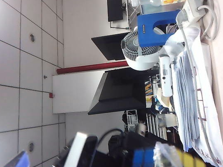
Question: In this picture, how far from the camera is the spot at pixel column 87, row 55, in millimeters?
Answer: 3844 millimeters.

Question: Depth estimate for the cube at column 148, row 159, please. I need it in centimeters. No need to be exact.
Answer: 21 centimeters.

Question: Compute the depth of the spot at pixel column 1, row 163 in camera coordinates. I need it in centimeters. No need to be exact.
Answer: 225 centimeters.

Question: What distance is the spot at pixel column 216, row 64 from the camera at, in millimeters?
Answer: 493 millimeters.

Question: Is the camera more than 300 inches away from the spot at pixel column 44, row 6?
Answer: Nope.

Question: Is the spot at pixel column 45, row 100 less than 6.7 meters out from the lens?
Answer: Yep.

